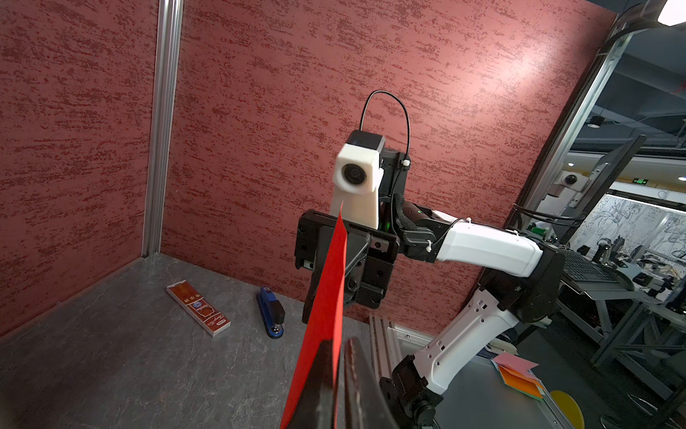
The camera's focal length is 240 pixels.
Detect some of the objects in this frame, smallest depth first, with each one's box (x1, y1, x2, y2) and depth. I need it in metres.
red and white box: [166, 280, 230, 337]; 0.585 m
blue stapler: [257, 287, 285, 339]; 0.625 m
colored paper stack: [492, 352, 545, 401]; 0.752 m

